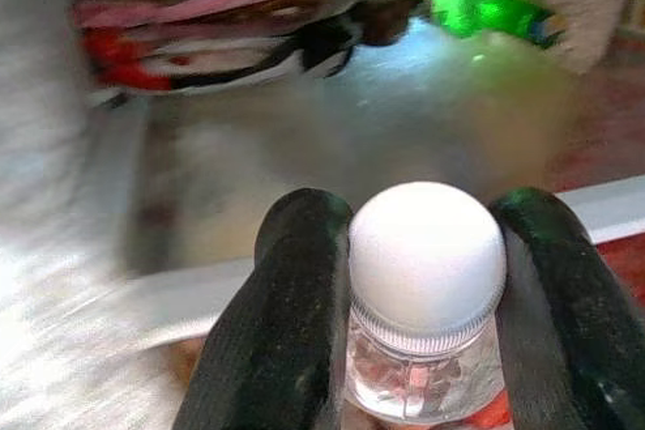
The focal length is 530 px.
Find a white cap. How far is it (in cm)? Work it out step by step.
Pixel: (427, 247)
Endpoints: (427, 182), (427, 353)
Size in pixels = 353 - 182 = 171 px
True size ≈ 2.9 cm
Distance = focal length · true size / size in pixels = 530 · 2.9 / 171 = 9.0 cm
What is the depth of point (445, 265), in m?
0.087
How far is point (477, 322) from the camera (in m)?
0.086
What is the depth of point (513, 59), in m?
0.438
